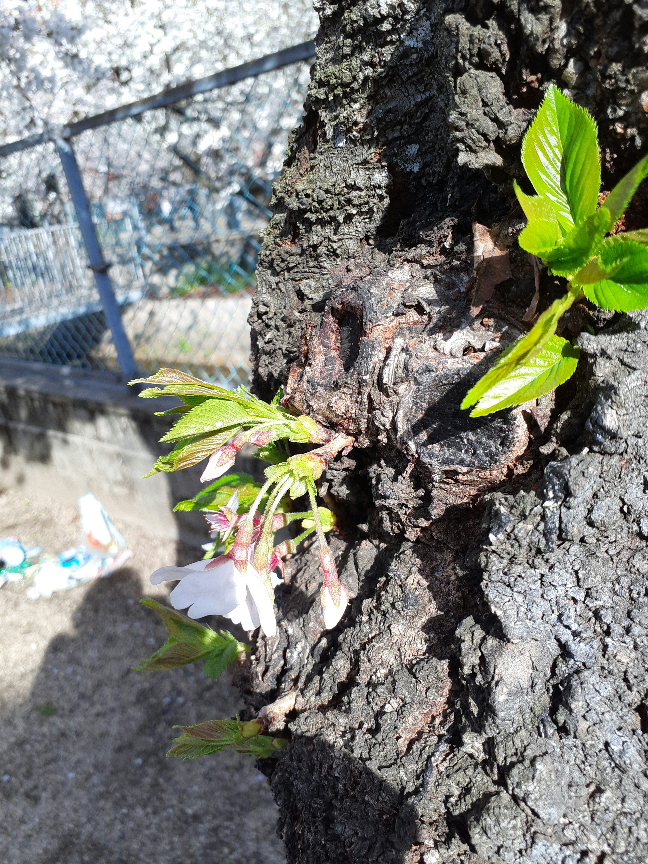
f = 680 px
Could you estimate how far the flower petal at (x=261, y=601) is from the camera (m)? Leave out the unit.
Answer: 0.182
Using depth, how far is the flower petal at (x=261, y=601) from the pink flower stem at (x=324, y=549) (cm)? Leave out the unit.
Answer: 2.3
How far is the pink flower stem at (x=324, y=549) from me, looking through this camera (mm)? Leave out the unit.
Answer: 192
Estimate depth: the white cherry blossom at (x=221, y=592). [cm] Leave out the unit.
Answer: 18.1
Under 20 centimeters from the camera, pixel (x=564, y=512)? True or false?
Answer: True
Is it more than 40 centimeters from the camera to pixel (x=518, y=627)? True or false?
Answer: False
